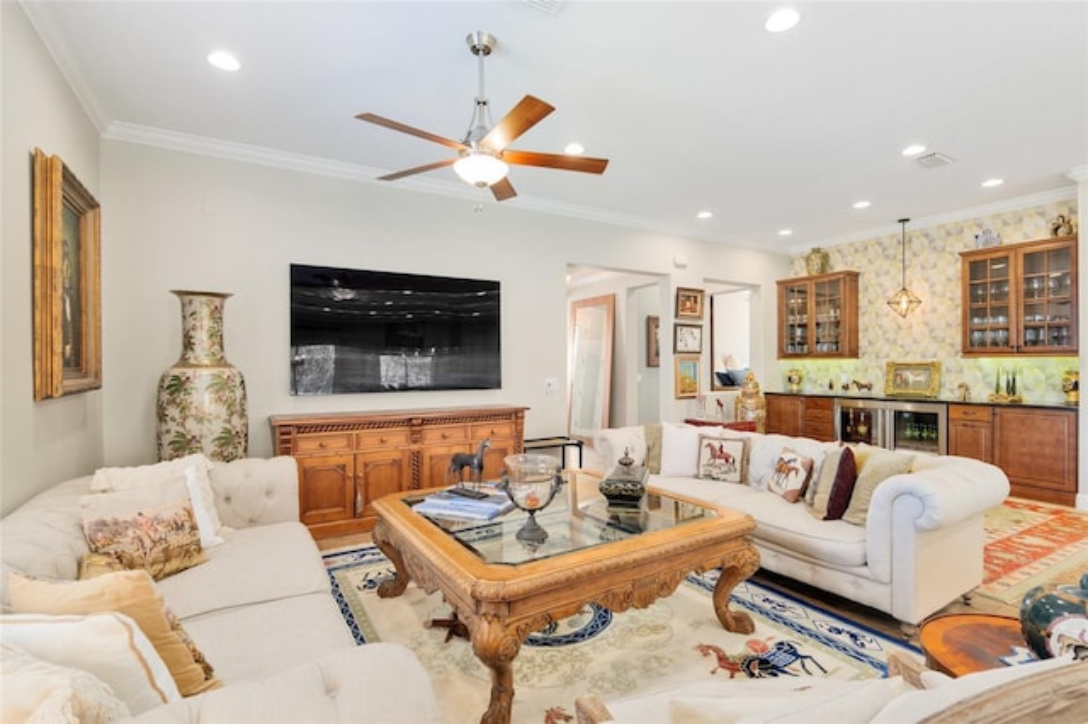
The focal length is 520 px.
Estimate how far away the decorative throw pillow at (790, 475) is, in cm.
318.8
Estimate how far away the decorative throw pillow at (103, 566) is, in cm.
175.7
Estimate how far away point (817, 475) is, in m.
2.985
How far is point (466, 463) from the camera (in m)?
2.695
